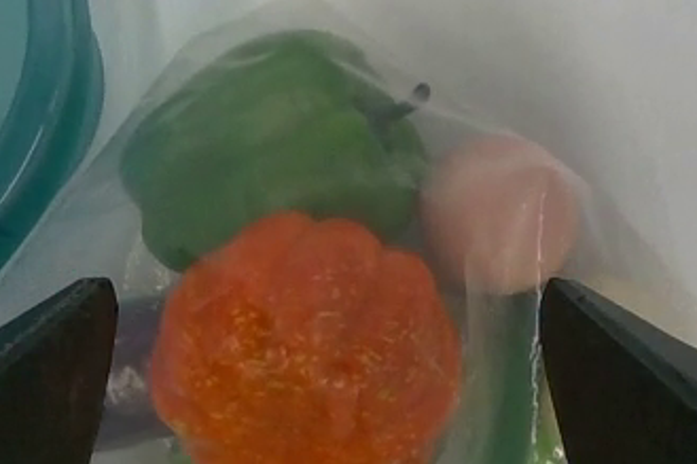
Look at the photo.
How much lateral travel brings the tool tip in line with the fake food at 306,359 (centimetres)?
For the fake food at 306,359: 0.5 centimetres left.
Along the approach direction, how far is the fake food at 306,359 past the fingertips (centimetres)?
1.7 centimetres in the pointing direction.
